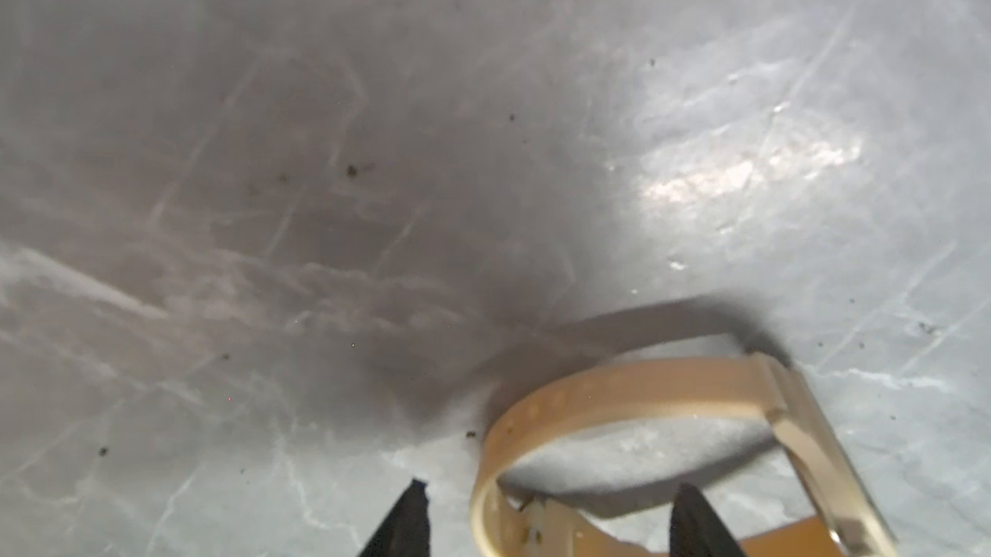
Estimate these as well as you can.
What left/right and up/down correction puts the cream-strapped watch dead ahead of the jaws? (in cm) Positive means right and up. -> +0, -2
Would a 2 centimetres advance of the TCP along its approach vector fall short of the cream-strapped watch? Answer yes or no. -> no
